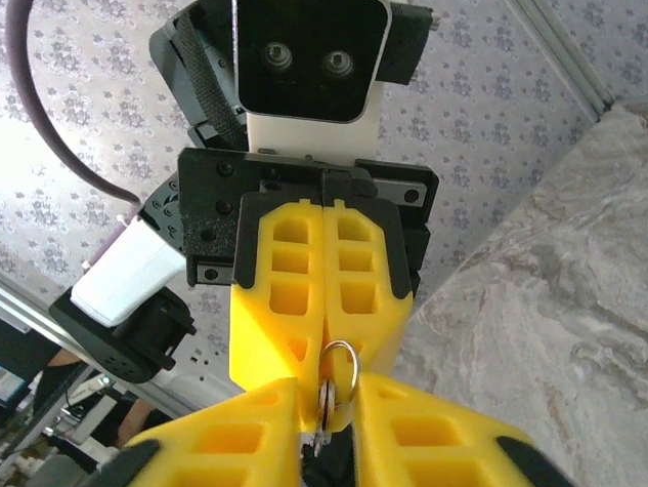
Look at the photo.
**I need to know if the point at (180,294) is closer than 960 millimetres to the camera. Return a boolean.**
True

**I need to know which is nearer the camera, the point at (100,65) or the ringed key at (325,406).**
The ringed key at (325,406) is closer.

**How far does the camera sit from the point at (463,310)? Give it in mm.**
666 millimetres from the camera.

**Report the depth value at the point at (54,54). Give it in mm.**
Around 623 millimetres.

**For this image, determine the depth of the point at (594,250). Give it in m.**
Maybe 0.541 metres.

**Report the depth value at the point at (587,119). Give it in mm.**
It's 800 millimetres away.

